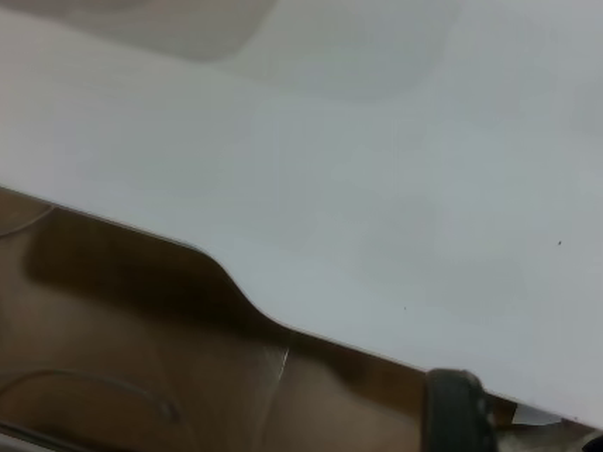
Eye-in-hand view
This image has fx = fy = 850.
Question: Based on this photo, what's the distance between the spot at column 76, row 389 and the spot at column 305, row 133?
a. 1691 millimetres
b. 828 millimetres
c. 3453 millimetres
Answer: b.

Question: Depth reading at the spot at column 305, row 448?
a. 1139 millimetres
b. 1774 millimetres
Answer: a.

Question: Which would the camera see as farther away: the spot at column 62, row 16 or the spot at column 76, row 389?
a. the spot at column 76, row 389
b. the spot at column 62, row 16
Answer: a.

